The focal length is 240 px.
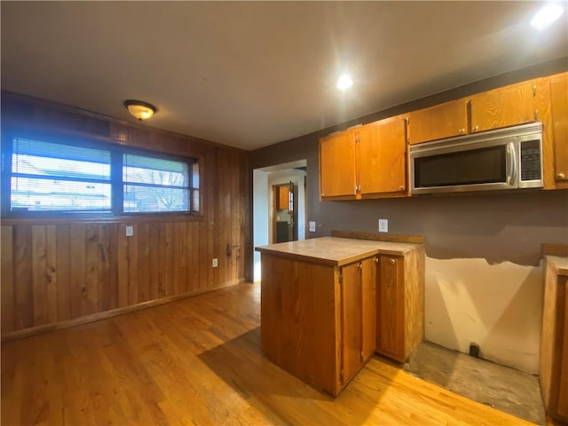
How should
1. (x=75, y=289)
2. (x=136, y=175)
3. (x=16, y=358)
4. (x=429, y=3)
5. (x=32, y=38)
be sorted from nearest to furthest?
(x=429, y=3), (x=32, y=38), (x=16, y=358), (x=75, y=289), (x=136, y=175)

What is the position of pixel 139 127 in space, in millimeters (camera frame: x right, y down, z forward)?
(-1791, -1063, 2930)

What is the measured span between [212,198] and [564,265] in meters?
3.62

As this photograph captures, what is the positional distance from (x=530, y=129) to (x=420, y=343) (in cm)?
187

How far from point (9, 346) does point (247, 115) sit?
3114 mm

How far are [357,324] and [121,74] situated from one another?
8.63ft

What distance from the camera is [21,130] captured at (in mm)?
2240

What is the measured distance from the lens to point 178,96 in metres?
2.21

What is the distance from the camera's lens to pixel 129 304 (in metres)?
2.88

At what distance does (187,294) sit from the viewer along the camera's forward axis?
337 centimetres

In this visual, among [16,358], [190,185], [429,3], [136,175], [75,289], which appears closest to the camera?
[429,3]

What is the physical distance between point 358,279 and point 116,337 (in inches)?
92.6

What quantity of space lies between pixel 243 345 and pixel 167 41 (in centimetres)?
242

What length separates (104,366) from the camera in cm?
184

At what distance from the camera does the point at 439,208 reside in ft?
6.99

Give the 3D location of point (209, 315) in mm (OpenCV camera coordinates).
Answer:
(-888, 1214, 2795)

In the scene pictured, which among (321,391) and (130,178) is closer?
(321,391)

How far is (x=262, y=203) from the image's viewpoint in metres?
4.25

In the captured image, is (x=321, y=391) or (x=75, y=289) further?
(x=75, y=289)

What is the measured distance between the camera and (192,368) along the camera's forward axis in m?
1.83

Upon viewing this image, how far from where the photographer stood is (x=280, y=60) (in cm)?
169

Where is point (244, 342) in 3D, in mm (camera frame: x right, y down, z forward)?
(-370, 1209, 2209)

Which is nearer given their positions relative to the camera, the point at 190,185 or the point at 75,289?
the point at 75,289
